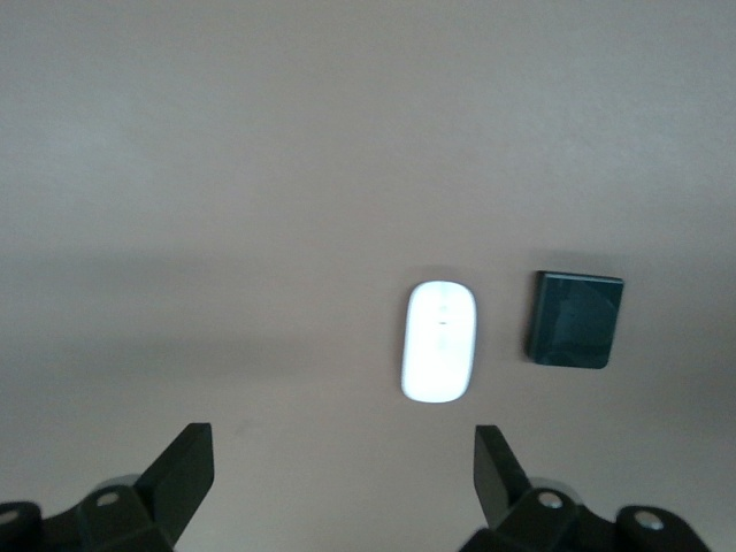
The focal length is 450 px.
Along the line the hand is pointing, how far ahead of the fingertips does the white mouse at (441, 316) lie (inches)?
~8.7 in
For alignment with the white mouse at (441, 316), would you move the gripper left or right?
right
